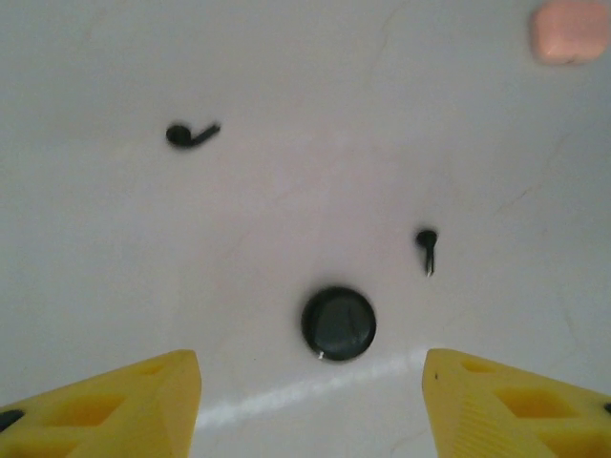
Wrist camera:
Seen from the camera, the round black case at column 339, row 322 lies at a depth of 23.4 centimetres.
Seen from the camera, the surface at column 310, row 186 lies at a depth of 25.0 centimetres.
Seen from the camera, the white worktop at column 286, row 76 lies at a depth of 24.7 centimetres.
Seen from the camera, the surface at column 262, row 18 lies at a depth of 24.4 centimetres.
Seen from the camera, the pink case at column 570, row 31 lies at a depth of 27.5 centimetres.
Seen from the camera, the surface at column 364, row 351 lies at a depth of 24.0 centimetres.
